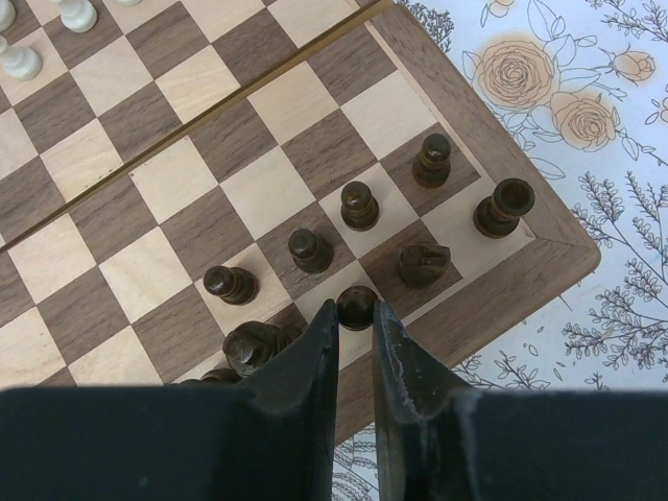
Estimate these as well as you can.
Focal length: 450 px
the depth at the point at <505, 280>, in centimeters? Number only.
17.4
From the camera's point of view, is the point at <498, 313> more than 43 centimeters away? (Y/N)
N
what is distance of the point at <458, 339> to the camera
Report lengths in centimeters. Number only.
17.2
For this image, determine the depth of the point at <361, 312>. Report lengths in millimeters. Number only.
153
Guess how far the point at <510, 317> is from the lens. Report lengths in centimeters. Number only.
17.2
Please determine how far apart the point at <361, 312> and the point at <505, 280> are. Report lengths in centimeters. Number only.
6.3
